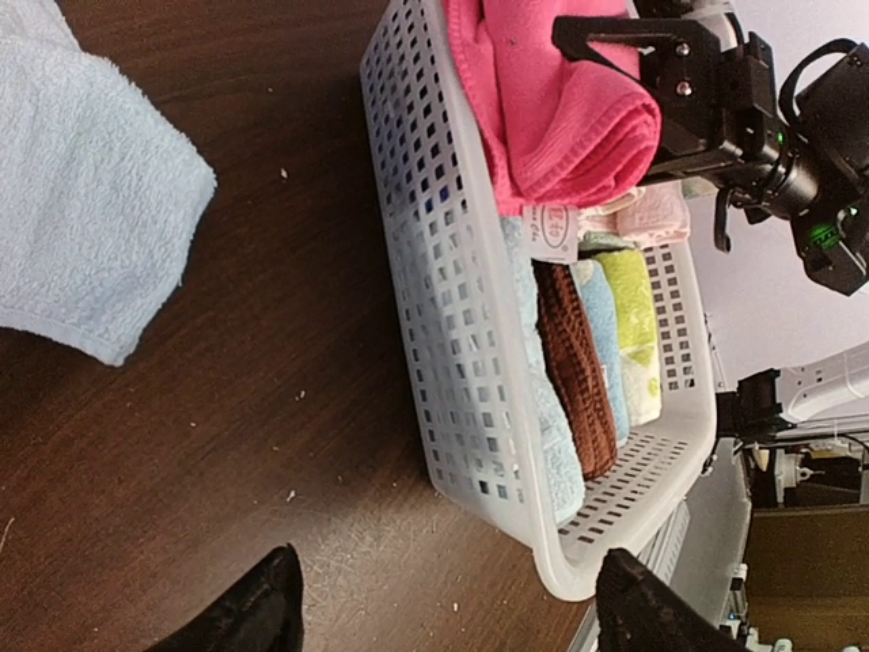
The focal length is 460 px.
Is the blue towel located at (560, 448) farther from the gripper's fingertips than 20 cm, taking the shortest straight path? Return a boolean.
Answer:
false
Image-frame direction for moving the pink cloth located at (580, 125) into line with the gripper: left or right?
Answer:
left
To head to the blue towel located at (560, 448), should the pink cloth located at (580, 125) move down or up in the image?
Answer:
down
